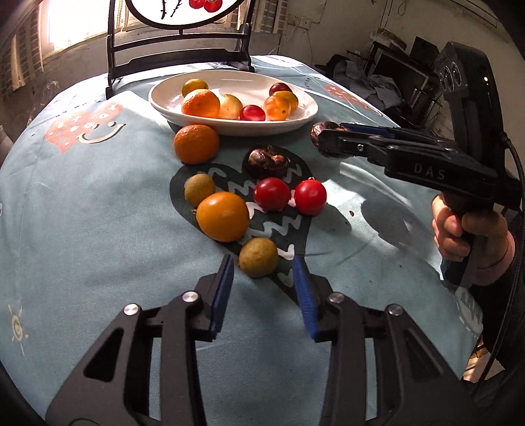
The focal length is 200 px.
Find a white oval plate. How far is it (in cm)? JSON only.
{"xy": [250, 87], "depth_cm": 34.3}
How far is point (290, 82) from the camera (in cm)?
41.8
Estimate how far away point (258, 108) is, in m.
0.22
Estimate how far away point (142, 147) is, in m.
0.20
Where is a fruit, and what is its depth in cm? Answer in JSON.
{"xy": [223, 216], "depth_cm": 13.3}
